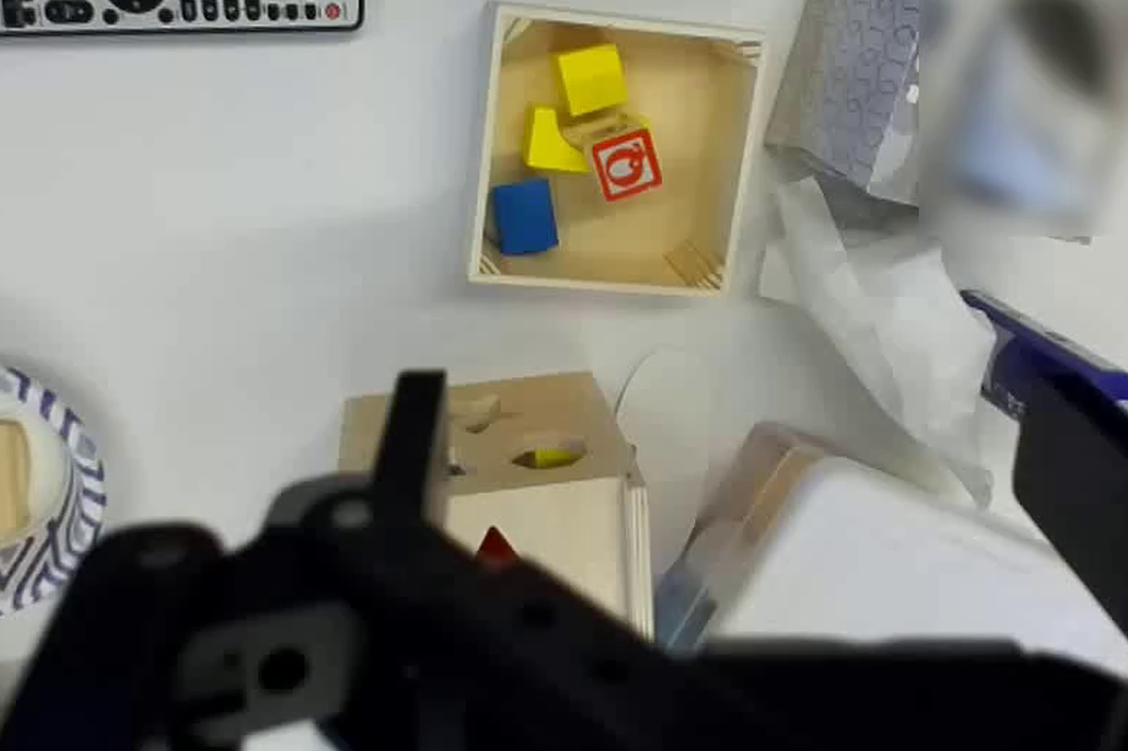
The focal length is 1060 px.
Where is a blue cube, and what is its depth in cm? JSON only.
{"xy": [524, 215], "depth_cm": 54.0}
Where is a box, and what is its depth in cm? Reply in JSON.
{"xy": [695, 141], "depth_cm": 56.4}
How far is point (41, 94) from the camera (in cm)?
51.7
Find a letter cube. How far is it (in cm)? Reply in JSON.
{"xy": [626, 166], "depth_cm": 50.0}
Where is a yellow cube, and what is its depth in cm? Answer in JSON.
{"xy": [589, 80], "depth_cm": 50.4}
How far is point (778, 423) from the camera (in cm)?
62.4
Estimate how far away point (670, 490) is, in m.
0.63
